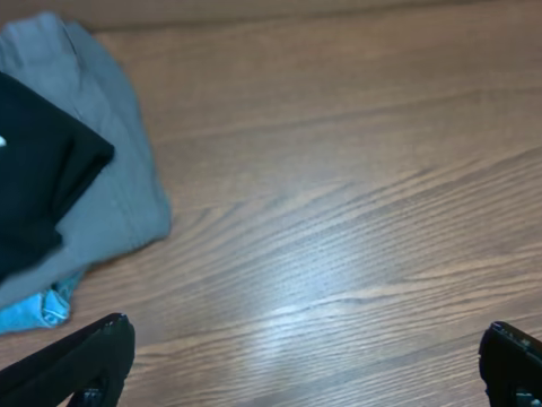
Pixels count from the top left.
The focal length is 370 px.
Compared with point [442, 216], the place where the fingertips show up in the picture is lower.
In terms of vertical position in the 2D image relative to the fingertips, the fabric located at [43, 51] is further up.
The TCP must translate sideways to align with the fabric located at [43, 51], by 24.9 cm to the left.
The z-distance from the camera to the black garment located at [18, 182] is 28.0 cm.
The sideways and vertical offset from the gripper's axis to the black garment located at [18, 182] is 22.4 cm to the left and 3.6 cm down.
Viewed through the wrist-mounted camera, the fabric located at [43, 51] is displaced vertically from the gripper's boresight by 5.1 cm up.
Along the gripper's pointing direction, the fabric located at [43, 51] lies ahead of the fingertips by 29.6 cm.
